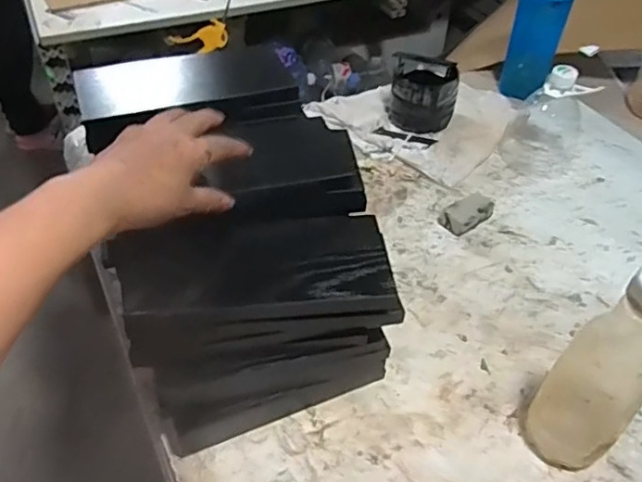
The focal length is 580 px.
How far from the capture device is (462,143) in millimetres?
893

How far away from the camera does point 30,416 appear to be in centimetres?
152.3

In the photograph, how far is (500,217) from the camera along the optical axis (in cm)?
80.1

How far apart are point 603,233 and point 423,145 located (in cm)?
28.5

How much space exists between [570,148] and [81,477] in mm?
1374

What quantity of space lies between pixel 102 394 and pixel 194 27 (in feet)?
3.250

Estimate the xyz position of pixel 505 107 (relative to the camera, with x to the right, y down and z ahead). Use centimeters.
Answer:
(31.2, -22.5, 98.4)

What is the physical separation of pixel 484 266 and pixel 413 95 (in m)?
0.308

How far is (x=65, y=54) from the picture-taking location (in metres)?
1.260

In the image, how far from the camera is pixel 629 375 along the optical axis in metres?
0.452

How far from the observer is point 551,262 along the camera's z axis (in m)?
0.740

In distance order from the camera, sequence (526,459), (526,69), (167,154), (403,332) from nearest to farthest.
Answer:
1. (167,154)
2. (526,459)
3. (403,332)
4. (526,69)

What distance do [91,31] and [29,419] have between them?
100.6 centimetres

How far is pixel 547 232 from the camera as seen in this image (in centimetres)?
78.3

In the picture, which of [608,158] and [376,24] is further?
[376,24]

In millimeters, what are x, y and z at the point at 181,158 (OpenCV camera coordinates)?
(-101, -59, 414)

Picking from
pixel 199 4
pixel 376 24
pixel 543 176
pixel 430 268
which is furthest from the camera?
pixel 376 24

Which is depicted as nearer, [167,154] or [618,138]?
[167,154]

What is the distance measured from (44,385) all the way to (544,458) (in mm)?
1399

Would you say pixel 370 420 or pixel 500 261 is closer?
pixel 370 420

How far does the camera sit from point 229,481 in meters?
0.522

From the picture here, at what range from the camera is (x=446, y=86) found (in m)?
0.900

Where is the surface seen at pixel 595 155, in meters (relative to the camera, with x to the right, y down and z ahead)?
(0.428, -0.134, 0.909)
